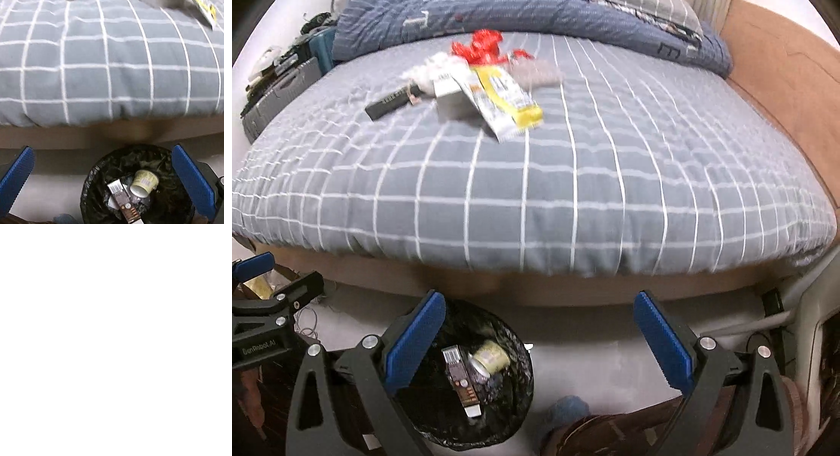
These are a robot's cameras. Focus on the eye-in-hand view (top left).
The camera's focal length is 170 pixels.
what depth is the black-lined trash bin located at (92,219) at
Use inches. ~14.0 inches
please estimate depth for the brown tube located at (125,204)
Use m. ~0.490 metres
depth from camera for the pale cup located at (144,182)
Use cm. ~50.0 centimetres
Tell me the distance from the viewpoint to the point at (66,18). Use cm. ~20.1 centimetres
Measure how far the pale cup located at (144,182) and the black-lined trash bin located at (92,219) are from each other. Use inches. ~8.2 inches
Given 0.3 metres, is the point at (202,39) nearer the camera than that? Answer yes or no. yes
